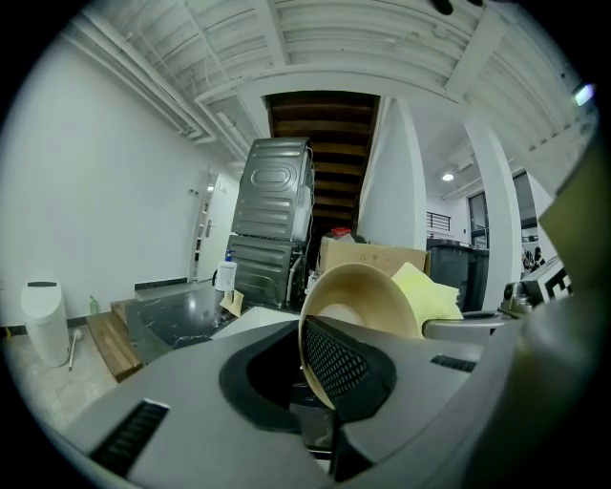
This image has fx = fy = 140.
Find the distance between the bowl at x=368, y=300 and the camera. A rough figure will do.

138 mm or so.

Find the distance between pixel x=251, y=147 and the camera. A rough figure will do.

1032 mm or so.

Find the distance between pixel x=238, y=318 and the camera. A rough figure will do.

417 mm or so.

Find the distance between pixel x=212, y=138 and the camera. A rough figure will do.

1610 mm or so.

Find the distance between pixel x=380, y=160 and the camera. A rough figure will do.

1534 mm or so.

Find the distance between pixel x=363, y=125 and the camera. A rough figure will do.

1344 mm or so.

